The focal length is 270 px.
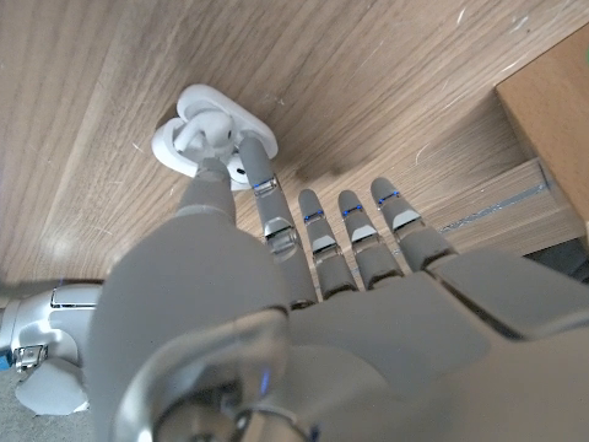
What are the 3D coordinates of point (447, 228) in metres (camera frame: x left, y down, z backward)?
(-0.190, 0.010, -0.345)

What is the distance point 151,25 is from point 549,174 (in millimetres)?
204

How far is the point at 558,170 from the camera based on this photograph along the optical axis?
0.14 m

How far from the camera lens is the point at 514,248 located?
45.4 cm

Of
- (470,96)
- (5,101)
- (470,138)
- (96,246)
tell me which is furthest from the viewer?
(96,246)

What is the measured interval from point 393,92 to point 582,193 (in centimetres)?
10.1

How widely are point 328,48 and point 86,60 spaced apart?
4.41 inches

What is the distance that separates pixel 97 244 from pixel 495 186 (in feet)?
1.27

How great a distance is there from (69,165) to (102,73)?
0.07 meters

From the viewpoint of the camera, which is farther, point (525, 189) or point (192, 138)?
point (525, 189)

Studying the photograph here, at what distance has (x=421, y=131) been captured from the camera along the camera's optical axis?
0.640ft

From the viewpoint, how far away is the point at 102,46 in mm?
119

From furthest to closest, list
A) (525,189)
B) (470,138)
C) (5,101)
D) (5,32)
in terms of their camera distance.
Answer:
(525,189)
(470,138)
(5,101)
(5,32)

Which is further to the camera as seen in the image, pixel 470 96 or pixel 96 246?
pixel 96 246

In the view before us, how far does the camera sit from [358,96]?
162mm

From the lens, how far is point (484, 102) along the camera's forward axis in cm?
18.2

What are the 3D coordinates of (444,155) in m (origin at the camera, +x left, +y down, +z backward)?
(-0.119, -0.048, -0.222)

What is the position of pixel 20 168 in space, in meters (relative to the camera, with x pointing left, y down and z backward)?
(0.170, -0.030, -0.166)

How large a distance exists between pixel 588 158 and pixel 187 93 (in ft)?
0.64

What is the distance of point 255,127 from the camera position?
0.485 feet

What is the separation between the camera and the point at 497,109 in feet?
0.62

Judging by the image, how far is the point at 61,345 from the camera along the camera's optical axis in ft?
0.95

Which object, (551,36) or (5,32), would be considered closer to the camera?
(5,32)
